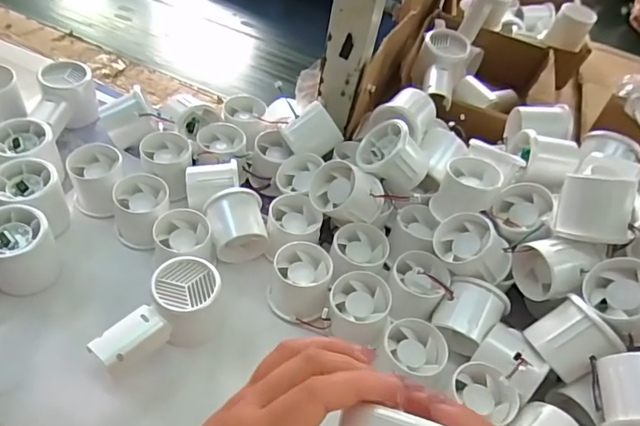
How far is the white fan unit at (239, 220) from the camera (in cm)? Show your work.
Opposite edges: (227, 189), (247, 260)
Real size ≈ 7.2 cm
Size in the image = √((247 − 227)² + (260 − 189)²) = 74 px
Focal length ≈ 490 px
Distance = focal length × real size / size in the image = 490 × 7.2 / 74 = 47.7 cm
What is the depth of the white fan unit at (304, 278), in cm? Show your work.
Opposite edges: (300, 241), (300, 321)
Real size ≈ 7.3 cm
Size in the image = 321 − 241 = 80 px
Distance = focal length × real size / size in the image = 490 × 7.3 / 80 = 44.7 cm
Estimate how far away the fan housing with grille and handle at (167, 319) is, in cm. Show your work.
Opposite edges: (211, 264), (111, 372)
Real size ≈ 12.1 cm
Size in the image = √((211 − 111)² + (372 − 264)²) = 147 px
Distance = focal length × real size / size in the image = 490 × 12.1 / 147 = 40.3 cm
